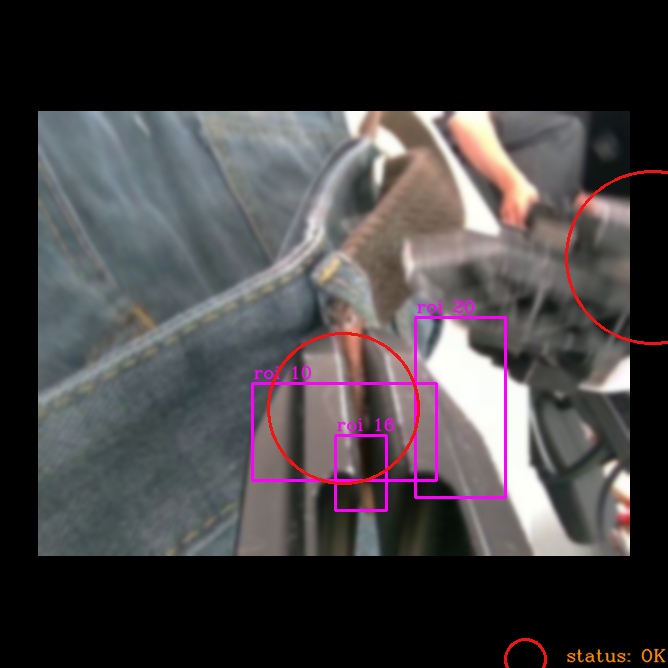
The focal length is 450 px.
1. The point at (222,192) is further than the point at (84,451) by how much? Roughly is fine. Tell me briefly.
Looks like 0.09 m.
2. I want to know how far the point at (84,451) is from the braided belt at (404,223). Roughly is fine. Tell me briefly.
That's roughly 0.09 m.
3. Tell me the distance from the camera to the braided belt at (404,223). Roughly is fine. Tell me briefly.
Roughly 0.12 m from the viewpoint.
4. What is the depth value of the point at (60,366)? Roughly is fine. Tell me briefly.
I'd say 0.10 m.
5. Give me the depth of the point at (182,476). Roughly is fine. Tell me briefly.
0.09 m or so.
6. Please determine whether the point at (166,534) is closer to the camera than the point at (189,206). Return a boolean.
true
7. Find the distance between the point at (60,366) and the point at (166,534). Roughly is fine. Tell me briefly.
Straight line: 0.05 m.
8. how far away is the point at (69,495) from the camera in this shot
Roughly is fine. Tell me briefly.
That's 0.08 m.
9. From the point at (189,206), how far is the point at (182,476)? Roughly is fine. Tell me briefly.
Best guess: 0.10 m.
